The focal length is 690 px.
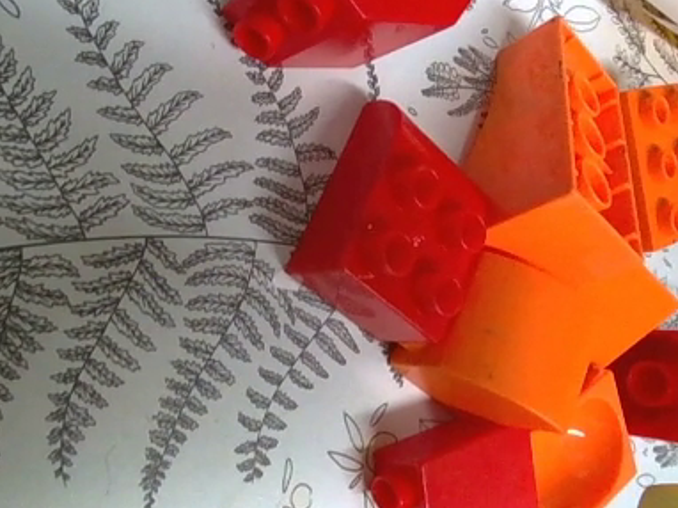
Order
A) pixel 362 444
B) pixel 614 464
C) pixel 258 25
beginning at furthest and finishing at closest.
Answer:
pixel 614 464 → pixel 362 444 → pixel 258 25

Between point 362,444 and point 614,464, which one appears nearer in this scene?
point 362,444

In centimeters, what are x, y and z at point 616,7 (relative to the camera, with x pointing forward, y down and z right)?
(24.3, -8.3, 9.4)

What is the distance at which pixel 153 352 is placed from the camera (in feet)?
0.420

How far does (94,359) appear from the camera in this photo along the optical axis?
121 mm

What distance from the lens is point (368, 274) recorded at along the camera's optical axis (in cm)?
13.8

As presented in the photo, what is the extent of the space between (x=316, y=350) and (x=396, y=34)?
2.69 inches

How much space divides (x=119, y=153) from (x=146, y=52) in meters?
0.021

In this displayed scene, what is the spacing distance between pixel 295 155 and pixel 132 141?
0.038m

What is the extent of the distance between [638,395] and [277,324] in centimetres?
12.1

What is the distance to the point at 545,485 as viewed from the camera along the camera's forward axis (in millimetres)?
183

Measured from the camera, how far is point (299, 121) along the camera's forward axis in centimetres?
15.4

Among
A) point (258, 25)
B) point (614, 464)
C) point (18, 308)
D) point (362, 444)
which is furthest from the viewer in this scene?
point (614, 464)

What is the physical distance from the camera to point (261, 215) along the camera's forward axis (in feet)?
0.477

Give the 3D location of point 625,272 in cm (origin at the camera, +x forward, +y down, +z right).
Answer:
(17.3, 0.5, 6.9)

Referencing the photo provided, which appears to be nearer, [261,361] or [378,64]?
[261,361]

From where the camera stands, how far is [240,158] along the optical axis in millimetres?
143

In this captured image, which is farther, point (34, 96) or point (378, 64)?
point (378, 64)

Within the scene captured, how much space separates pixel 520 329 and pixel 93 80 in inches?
4.07

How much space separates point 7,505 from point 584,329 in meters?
0.127

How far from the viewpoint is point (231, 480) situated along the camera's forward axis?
13.7cm

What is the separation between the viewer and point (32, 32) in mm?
118

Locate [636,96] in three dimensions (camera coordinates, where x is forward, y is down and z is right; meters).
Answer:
(0.209, -0.046, 0.086)
